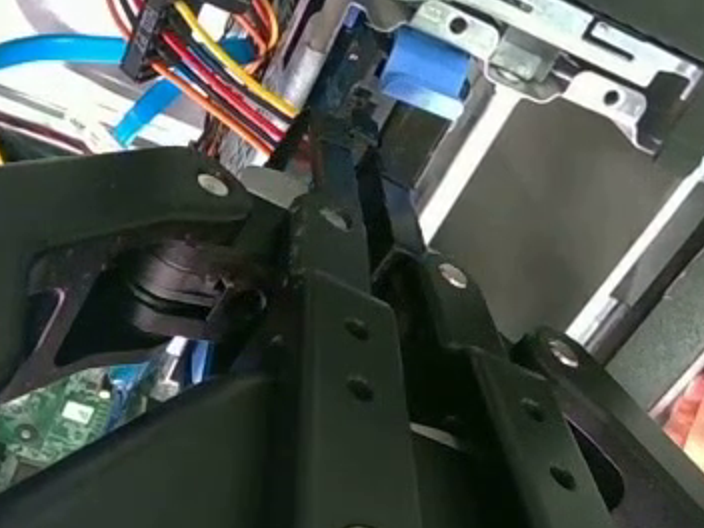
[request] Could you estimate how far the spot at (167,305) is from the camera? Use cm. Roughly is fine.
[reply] 11
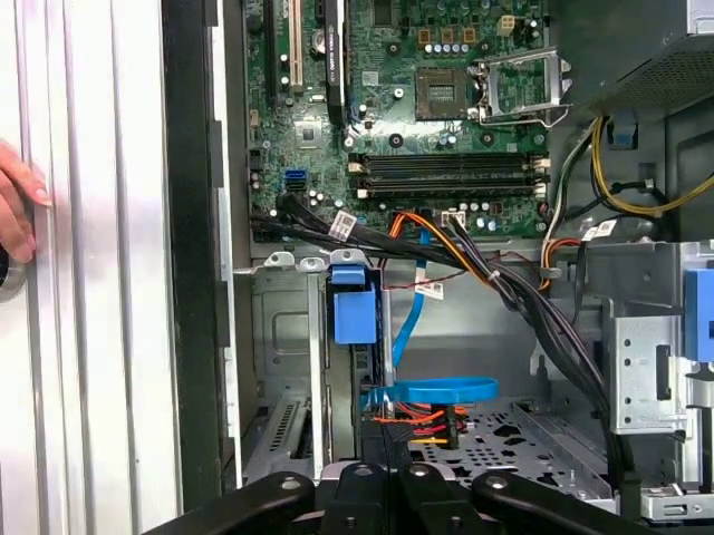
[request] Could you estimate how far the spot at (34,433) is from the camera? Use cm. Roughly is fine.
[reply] 38
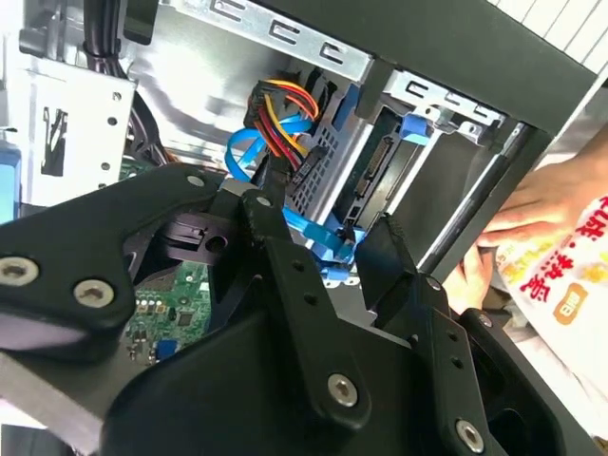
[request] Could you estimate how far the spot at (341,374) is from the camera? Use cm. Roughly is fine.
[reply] 7
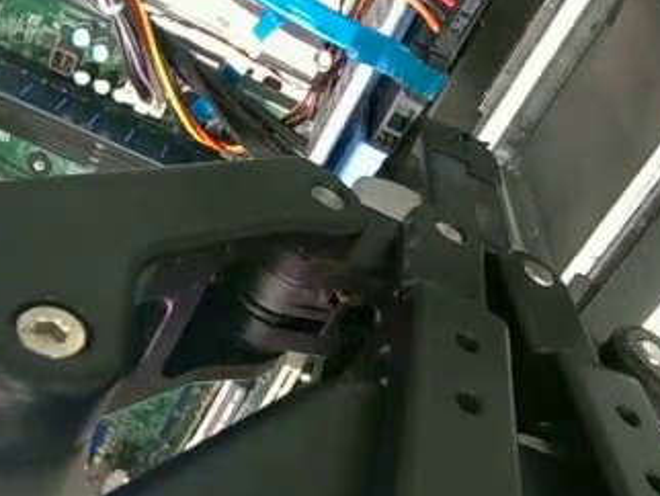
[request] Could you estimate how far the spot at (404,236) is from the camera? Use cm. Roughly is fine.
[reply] 12
